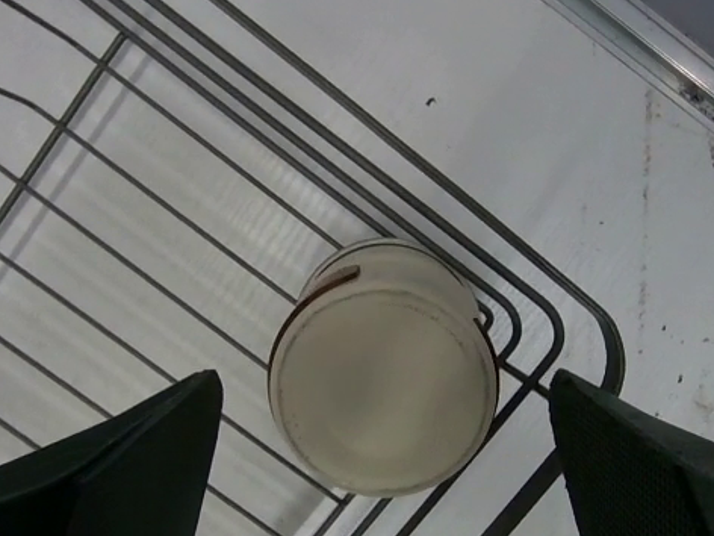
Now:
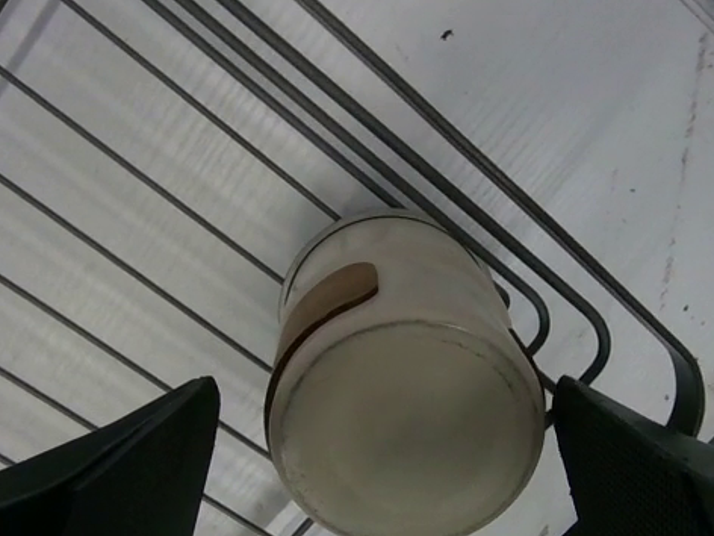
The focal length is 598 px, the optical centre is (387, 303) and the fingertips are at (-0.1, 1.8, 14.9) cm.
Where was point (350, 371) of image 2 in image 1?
[331, 334]
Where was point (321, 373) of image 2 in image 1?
[308, 335]
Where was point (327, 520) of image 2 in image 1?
[317, 466]
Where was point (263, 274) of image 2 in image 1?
[283, 299]
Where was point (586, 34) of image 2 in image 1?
[546, 95]
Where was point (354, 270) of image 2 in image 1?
[344, 268]
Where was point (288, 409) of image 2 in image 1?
[283, 367]
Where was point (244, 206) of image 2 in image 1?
[268, 246]
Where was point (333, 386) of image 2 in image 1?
[318, 347]
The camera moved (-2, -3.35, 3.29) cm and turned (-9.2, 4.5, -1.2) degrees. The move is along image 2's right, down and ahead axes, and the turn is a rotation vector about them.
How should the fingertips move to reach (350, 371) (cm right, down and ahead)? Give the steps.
Same point in image 1: (331, 334)
Lens distortion: small
Corrected for the turn = (331, 334) rotated by (9.2, -4.5, 1.2) degrees = (283, 236)
Disparity in y = 236 − 371 = -135 px
Pixels from centre = 236 − 303 = -67 px
Depth = (focal length × move down − pixels from centre × move ahead) / disparity = (598 × (-3.35) − (-67) × 3.29) / (-135) = (-2003.3 − (-220.43)) / (-135) = -1782.87 / (-135) = 13.2 cm
Right of the camera = (x − centre x) × depth / focal length = (350 − 387) × 13.2 / 598 = -0.8 cm
Down from the camera = (y − centre y) × depth / focal length = (371 − 303) × 13.2 / 598 = 1.5 cm
From the fingertips = (right, down, depth) − fingertips = (-0.8, 1.5, 13.2) − (-0.1, 1.8, 14.9) = (-0.7, -0.3, -1.7) cm
Between the fingers? maybe
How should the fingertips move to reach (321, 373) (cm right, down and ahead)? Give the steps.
Same point in image 1: (308, 335)
Lens distortion: small
Corrected for the turn = (308, 335) rotated by (9.2, -4.5, 1.2) degrees = (259, 236)
Disparity in y = 236 − 373 = -137 px
Pixels from centre = 236 − 303 = -67 px
Depth = (focal length × move down − pixels from centre × move ahead) / disparity = (598 × (-3.35) − (-67) × 3.29) / (-137) = (-2003.3 − (-220.43)) / (-137) = -1782.87 / (-137) = 13.0 cm
Right of the camera = (x − centre x) × depth / focal length = (321 − 387) × 13.0 / 598 = -1.4 cm
Down from the camera = (y − centre y) × depth / focal length = (373 − 303) × 13.0 / 598 = 1.5 cm
From the fingertips = (right, down, depth) − fingertips = (-1.4, 1.5, 13.0) − (-0.1, 1.8, 14.9) = (-1.3, -0.3, -1.9) cm
Between the fingers? maybe
